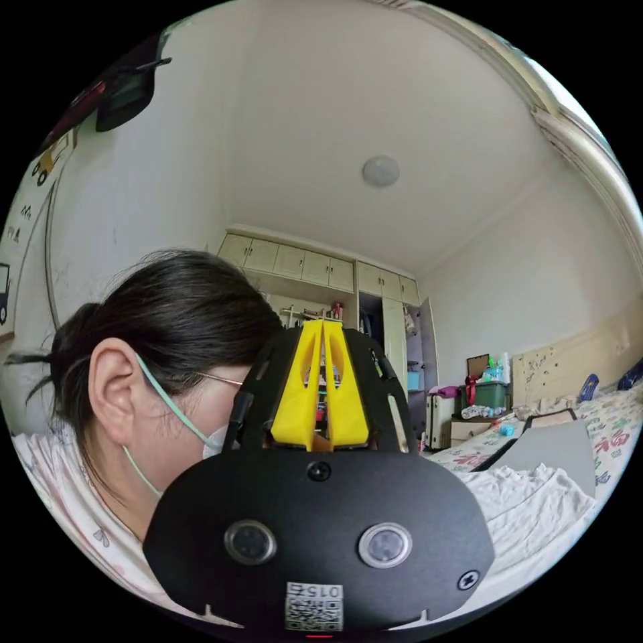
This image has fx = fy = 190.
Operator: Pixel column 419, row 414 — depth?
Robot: around 320 cm
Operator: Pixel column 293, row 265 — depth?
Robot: around 342 cm
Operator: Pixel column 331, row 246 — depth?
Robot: around 349 cm
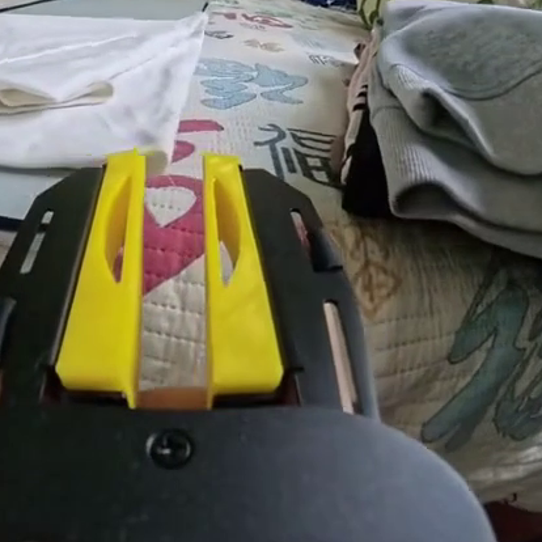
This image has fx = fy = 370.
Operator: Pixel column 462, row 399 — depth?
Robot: around 28 cm
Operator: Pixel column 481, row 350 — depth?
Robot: around 28 cm
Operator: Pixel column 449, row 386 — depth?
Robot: around 28 cm
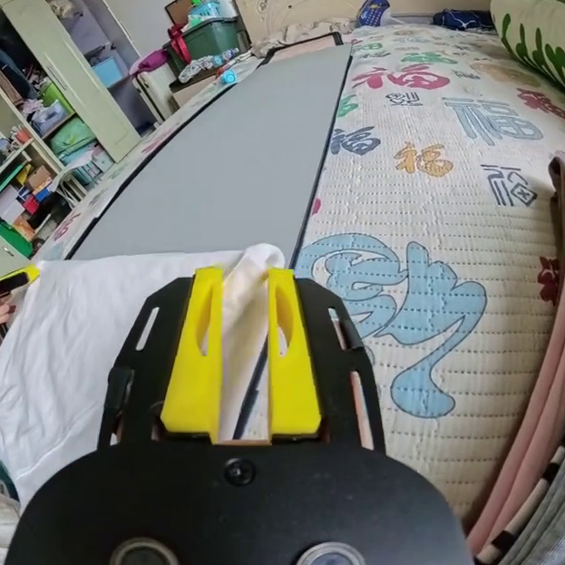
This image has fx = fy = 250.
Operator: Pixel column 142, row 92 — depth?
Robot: around 206 cm
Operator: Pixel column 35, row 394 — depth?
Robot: around 24 cm
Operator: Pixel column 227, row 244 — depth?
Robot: around 32 cm
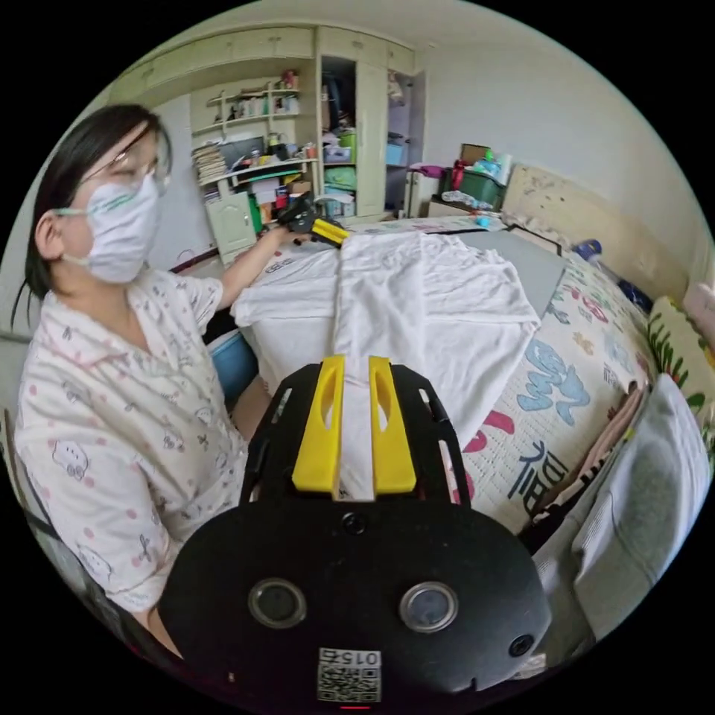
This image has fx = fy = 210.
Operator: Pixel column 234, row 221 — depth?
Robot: around 202 cm
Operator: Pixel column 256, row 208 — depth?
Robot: around 223 cm
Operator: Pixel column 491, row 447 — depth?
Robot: around 25 cm
